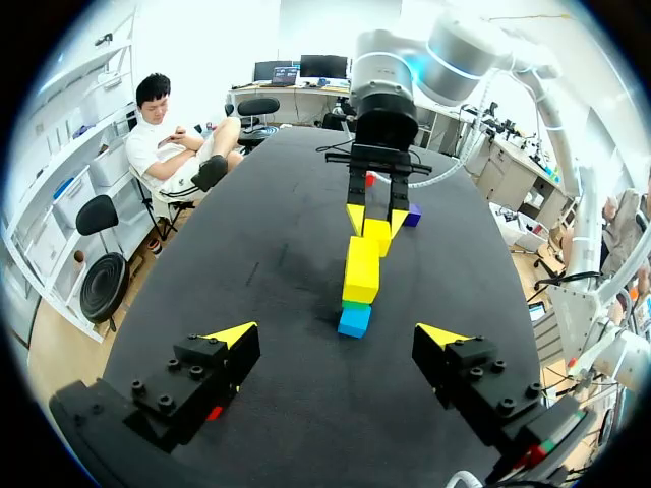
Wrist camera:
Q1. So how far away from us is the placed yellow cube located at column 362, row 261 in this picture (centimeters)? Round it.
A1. 21cm

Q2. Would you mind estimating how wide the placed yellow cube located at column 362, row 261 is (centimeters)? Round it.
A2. 3cm

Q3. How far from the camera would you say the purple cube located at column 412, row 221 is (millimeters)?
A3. 377mm

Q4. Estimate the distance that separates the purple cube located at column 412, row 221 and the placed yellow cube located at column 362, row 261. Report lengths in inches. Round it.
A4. 8in

